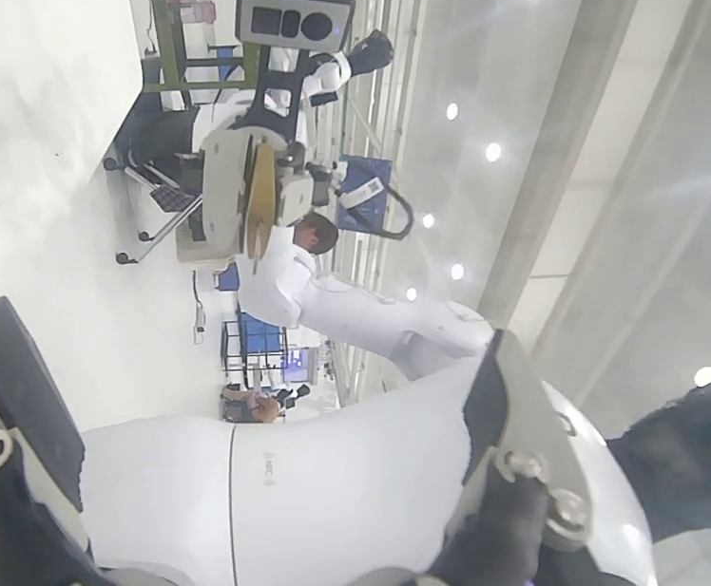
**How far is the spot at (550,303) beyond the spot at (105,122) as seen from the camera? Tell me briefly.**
About 14.9 feet further away.

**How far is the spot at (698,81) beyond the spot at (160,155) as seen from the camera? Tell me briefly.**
About 4.0 feet further away.

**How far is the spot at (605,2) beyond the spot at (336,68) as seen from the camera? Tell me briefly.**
About 4.4 feet further away.

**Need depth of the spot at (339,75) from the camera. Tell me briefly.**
The camera is 7.9 feet from the spot at (339,75).

